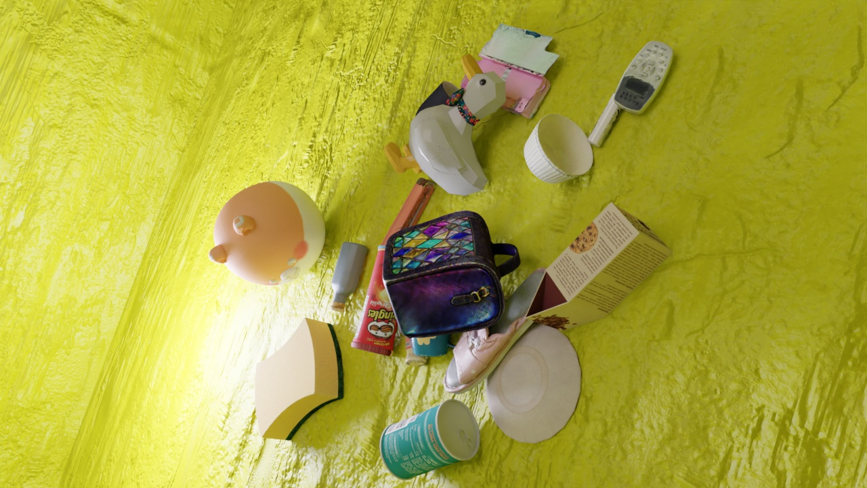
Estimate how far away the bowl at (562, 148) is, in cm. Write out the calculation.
Edges: (523, 148), (592, 148)
Actual span across the view ≈ 11.5 cm
Span in pixels = 592 − 523 = 69 px
Focal length ≈ 620 px
Depth = focal length × actual span ÷ span in pixels = 620 × 11.5 ÷ 69 = 103.3 cm
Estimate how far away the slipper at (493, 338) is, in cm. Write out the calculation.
Edges: (542, 280), (443, 380)
Actual span across the view ≈ 23.4 cm
Span in pixels = √((542 − 443)² + (380 − 280)²) = 141 px
Depth = focal length × actual span ÷ span in pixels = 620 × 23.4 ÷ 141 = 102.9 cm
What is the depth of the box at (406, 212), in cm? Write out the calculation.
Edges: (422, 177), (384, 245)
Actual span across the view ≈ 16.8 cm
Span in pixels = √((422 − 384)² + (245 − 177)²) = 78 px
Depth = focal length × actual span ÷ span in pixels = 620 × 16.8 ÷ 78 = 133.5 cm
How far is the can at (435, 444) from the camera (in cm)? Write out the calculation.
Edges: (384, 462), (476, 421)
Actual span across the view ≈ 17.2 cm
Span in pixels = √((476 − 384)² + (462 − 421)²) = 101 px
Depth = focal length × actual span ÷ span in pixels = 620 × 17.2 ÷ 101 = 105.6 cm
